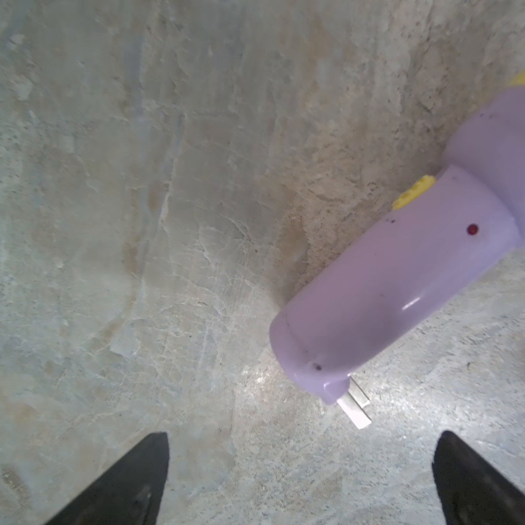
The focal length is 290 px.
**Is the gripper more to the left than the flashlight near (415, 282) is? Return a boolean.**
true

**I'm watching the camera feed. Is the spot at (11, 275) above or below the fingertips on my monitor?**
above

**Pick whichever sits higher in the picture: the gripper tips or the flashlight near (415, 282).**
the flashlight near (415, 282)

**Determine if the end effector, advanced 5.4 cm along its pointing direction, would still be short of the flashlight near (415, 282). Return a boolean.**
false

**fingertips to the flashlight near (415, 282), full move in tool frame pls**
right: 3.8 cm / up: 4.2 cm / forward: 2.4 cm

